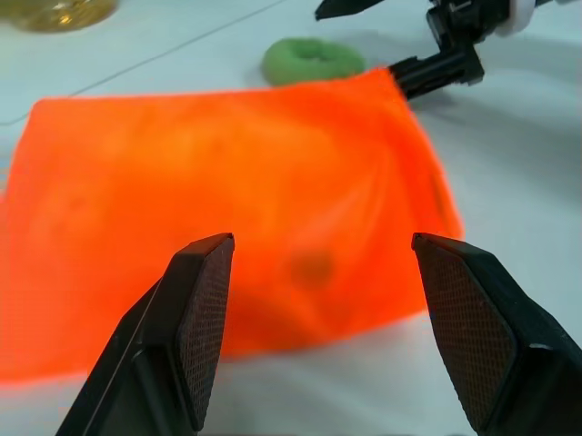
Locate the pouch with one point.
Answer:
(228, 182)

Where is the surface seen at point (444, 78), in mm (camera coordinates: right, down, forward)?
(93, -86, 218)

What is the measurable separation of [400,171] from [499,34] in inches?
4.75

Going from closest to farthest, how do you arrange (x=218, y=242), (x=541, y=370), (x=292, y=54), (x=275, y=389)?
(x=541, y=370) → (x=218, y=242) → (x=275, y=389) → (x=292, y=54)

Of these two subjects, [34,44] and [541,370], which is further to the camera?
[34,44]

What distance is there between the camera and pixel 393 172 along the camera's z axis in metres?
0.173

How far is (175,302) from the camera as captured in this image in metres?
0.067

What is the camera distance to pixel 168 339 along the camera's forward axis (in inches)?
2.34

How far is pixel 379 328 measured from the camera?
0.448 ft

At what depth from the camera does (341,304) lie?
0.141 metres

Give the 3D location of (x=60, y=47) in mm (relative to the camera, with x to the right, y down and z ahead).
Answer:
(-188, -140, 288)

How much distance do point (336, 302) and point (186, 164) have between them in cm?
9.2

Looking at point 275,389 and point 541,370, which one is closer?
point 541,370

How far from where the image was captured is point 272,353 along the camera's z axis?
13.0 cm

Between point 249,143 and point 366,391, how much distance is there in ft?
0.393

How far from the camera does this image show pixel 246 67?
10.61 inches

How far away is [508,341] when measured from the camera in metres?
0.061

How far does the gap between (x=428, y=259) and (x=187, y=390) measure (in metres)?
0.067
